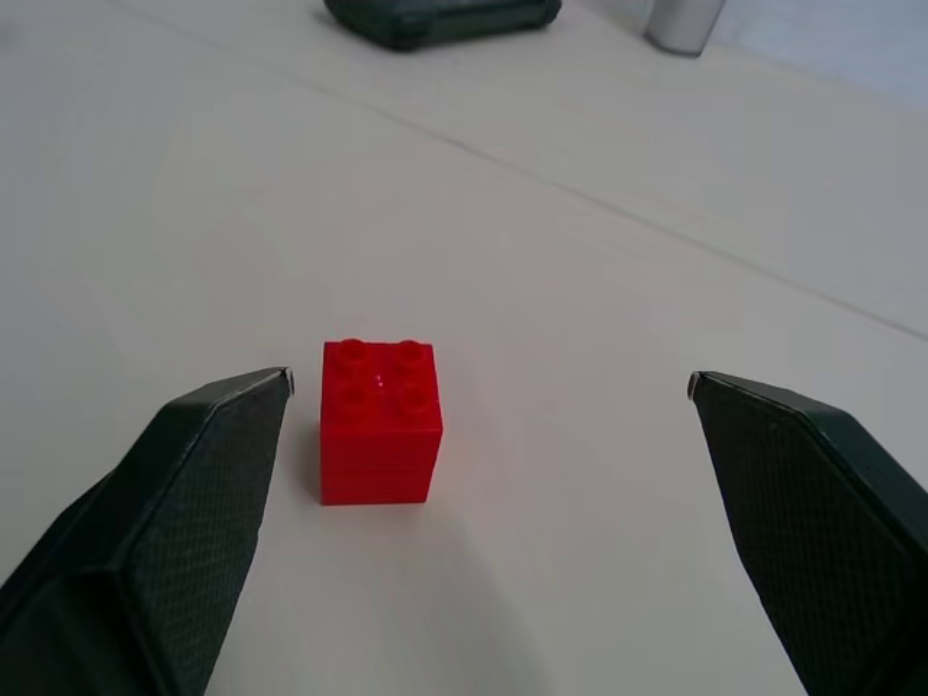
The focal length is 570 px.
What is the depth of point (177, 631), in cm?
6.1
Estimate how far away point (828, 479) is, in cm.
6.4
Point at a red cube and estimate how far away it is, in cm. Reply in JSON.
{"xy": [380, 422], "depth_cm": 14.1}
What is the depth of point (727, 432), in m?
0.09
